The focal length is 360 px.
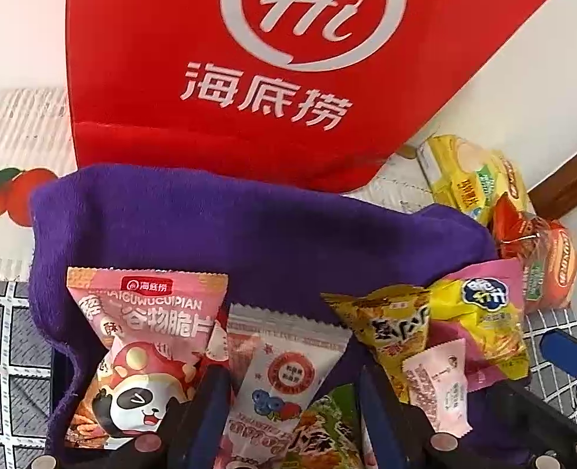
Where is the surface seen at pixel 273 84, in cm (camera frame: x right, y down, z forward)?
(-0.8, -8.2, 18.6)

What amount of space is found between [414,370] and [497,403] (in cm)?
9.3

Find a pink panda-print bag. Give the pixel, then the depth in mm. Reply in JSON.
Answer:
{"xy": [142, 344], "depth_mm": 136}

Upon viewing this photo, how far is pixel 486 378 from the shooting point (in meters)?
0.237

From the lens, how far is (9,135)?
215mm

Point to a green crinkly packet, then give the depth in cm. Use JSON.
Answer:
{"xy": [324, 447], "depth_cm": 15.0}

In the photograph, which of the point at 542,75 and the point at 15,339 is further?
the point at 542,75

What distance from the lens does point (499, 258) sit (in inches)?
12.18

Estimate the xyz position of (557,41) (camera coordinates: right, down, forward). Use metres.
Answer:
(0.294, -0.231, 0.278)

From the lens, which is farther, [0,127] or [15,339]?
[0,127]

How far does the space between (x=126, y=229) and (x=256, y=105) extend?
4.10 inches

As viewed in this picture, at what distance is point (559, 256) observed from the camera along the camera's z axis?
0.324 m

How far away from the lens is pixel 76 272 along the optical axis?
145 mm

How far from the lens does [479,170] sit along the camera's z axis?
0.332 m

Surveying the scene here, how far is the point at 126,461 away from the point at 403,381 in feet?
0.612

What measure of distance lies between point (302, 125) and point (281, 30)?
7.0 cm

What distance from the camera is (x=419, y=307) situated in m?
0.194

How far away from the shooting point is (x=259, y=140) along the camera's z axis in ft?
0.736

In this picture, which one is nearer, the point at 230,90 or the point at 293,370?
the point at 293,370
